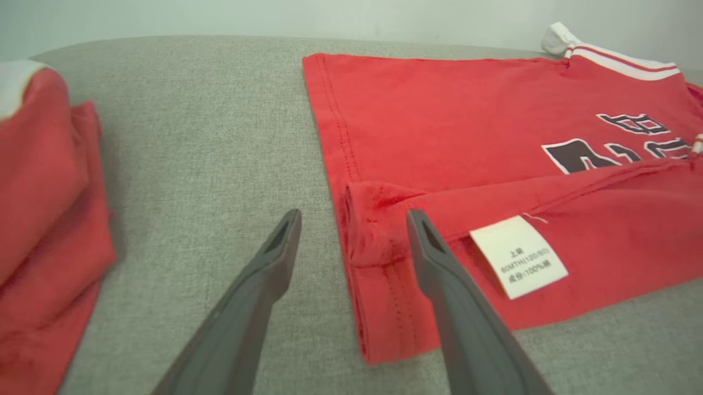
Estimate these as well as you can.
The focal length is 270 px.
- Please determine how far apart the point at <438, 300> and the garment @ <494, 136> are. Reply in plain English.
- The 3D distance between the point at <438, 300> and the garment @ <494, 136> comes to 13.8cm.
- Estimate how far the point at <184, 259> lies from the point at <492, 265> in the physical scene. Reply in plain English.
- The real-world distance between the point at <492, 265> and the point at <184, 259> is approximately 13.1cm.
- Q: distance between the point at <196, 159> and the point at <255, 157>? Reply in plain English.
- Taking depth into account, the point at <196, 159> and the point at <255, 157> are 3.1cm apart.
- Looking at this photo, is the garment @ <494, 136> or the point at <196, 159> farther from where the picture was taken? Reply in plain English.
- Comparing the point at <196, 159> and the garment @ <494, 136>, the more distant object is the garment @ <494, 136>.
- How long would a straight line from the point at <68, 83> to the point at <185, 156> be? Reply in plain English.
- The distance of the point at <68, 83> from the point at <185, 156> is about 13.6cm.
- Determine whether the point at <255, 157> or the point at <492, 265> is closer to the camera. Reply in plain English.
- Of the point at <255, 157> and the point at <492, 265>, the lower depth value goes to the point at <492, 265>.
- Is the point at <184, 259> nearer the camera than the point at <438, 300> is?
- no
